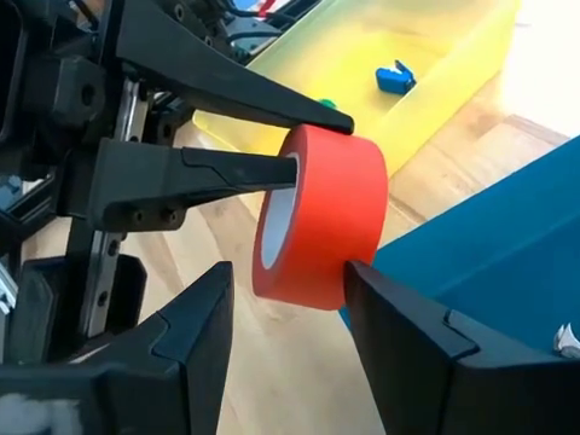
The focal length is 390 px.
Query: What's the extra depth of point (572, 222) beyond the roll near (320, 220), in centimetres?
Result: Approximately 15.2 cm.
Query: farther from camera: point (80, 57) or point (279, 406)?
Result: Point (279, 406).
Query: farther from camera: point (145, 115) or point (140, 28)?
Result: Point (145, 115).
Query: How far does point (237, 279) lie from the point of view of this shot, in centimetres?
Result: Approximately 33.6 cm.
Query: What's the distance from my viewpoint to point (88, 135), in centimetres?
Result: Approximately 12.8 cm.
Query: Find the real distance, not the image one, between the roll near (320, 220) and point (88, 135). Measure in centimetres.
Result: Approximately 8.4 cm.
